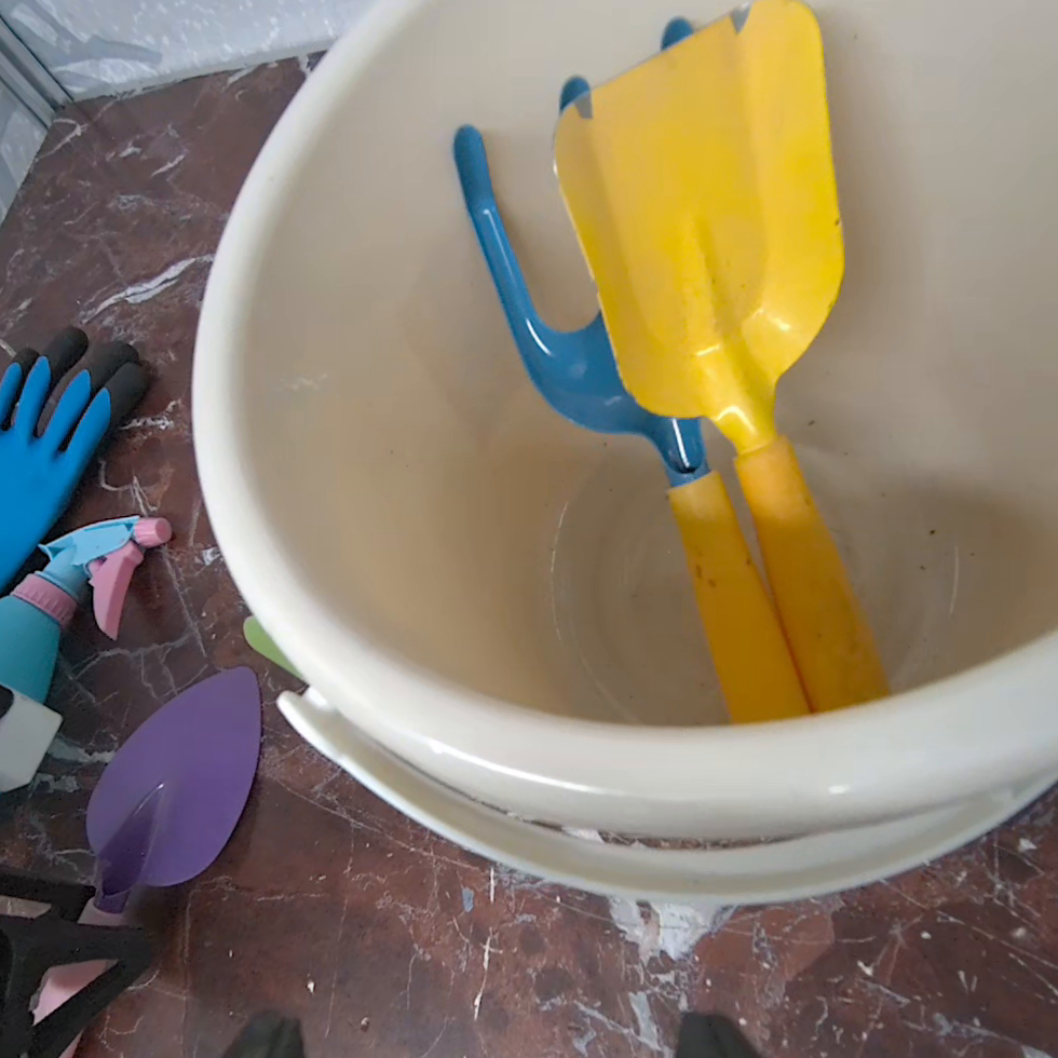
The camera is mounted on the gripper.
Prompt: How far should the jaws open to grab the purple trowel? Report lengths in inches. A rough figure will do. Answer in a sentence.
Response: I'd say 3 in.

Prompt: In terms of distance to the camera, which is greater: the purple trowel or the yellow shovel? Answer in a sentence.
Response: The purple trowel is deeper.

